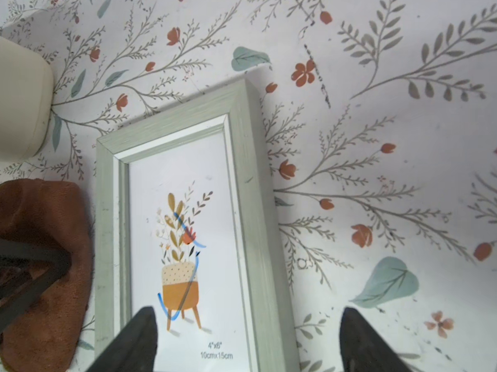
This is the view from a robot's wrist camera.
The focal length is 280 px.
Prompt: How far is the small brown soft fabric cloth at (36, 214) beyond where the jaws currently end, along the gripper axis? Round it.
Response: About 13 centimetres.

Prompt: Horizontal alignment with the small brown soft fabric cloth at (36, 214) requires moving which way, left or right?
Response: Left.

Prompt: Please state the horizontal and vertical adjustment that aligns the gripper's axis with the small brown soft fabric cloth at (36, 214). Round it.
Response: 18 centimetres left; 5 centimetres down.

